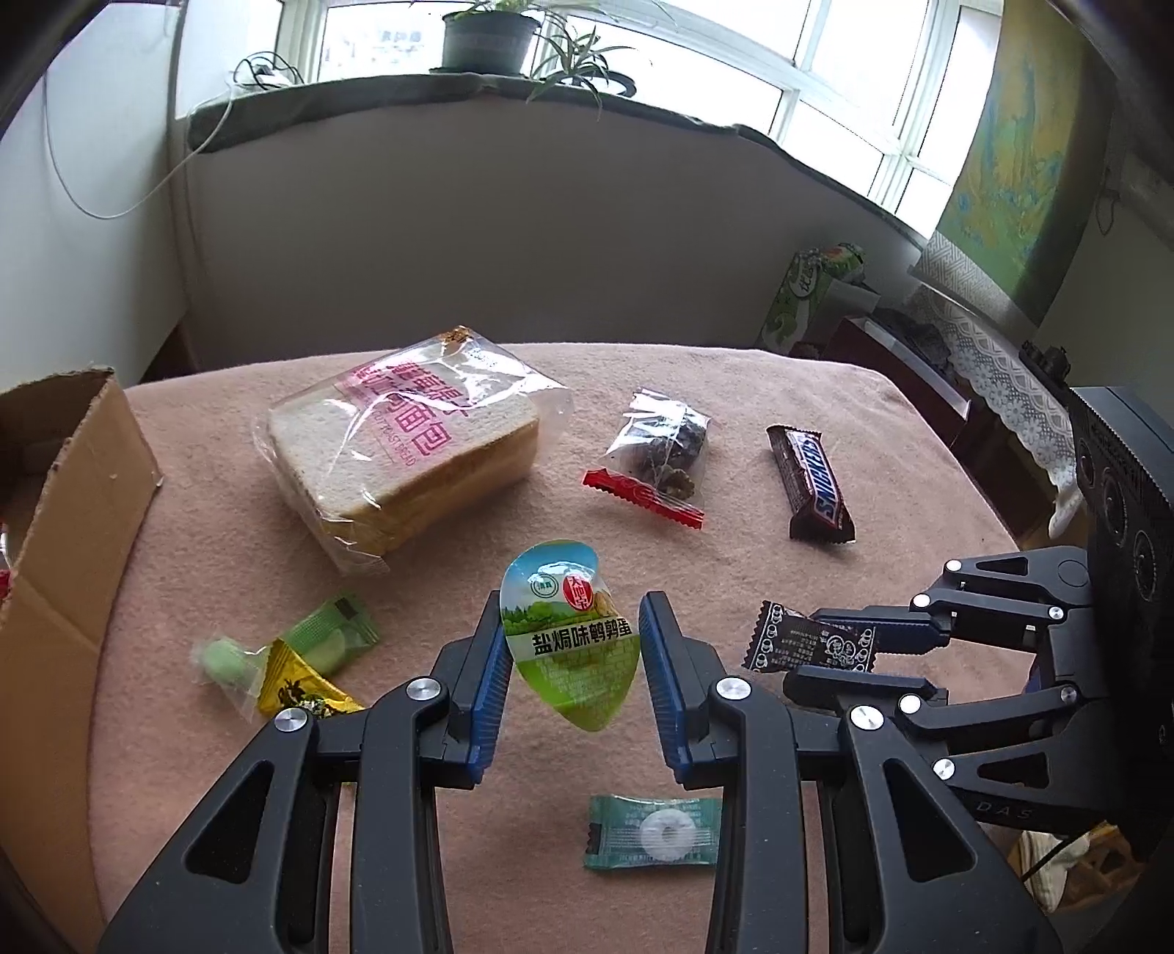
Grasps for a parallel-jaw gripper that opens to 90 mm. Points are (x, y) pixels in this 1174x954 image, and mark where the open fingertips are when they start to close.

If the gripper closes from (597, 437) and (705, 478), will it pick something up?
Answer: Yes

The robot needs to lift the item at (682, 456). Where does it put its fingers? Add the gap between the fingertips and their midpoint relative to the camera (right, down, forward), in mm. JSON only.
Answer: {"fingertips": [[595, 432], [707, 484]], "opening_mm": 61, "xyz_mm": [36, -14, 217]}

